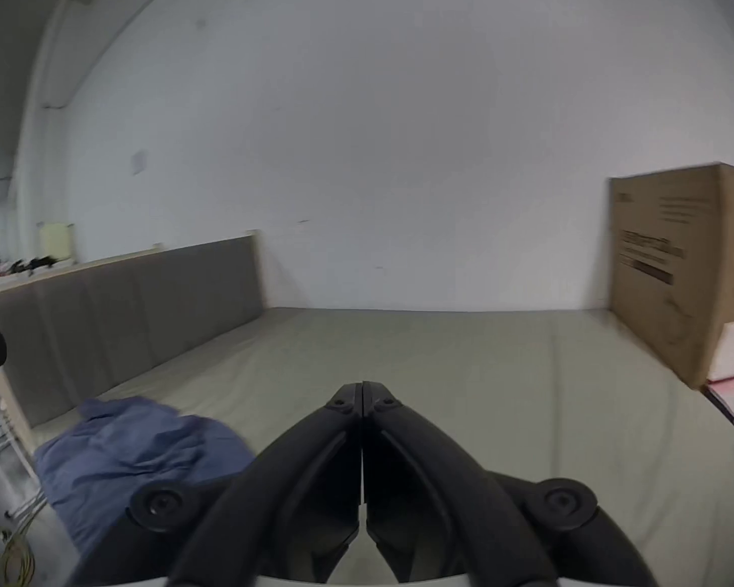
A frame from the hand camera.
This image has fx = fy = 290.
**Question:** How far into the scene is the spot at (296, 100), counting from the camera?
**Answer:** Its depth is about 1030 millimetres.

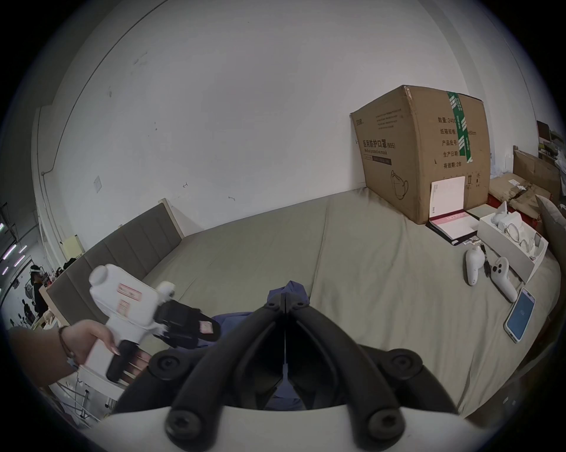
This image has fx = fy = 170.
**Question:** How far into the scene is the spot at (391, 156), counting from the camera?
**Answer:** Its depth is about 578 millimetres.

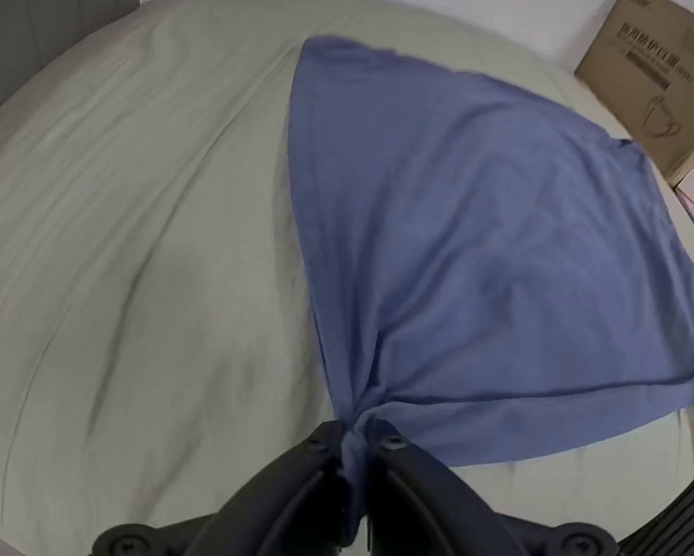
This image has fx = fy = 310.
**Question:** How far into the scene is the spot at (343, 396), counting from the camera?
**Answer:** Its depth is about 139 millimetres.

